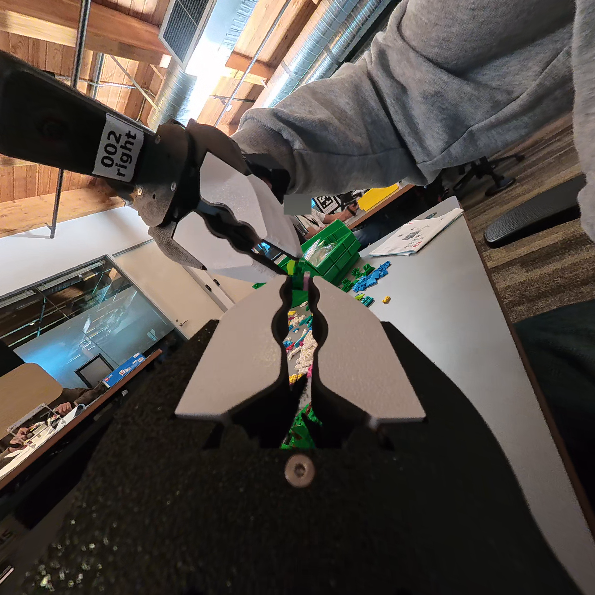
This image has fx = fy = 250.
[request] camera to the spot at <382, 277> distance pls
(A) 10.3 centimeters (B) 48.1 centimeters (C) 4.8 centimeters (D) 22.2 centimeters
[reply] B
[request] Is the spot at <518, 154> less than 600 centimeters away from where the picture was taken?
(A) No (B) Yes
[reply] B
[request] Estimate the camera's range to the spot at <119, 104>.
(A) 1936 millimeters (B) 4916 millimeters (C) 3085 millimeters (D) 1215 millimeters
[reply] C
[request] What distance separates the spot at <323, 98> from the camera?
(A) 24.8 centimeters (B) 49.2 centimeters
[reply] A
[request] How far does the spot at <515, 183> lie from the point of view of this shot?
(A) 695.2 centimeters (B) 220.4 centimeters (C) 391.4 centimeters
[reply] B
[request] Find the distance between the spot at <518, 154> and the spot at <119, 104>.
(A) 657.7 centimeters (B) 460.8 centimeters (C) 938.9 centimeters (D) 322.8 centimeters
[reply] B
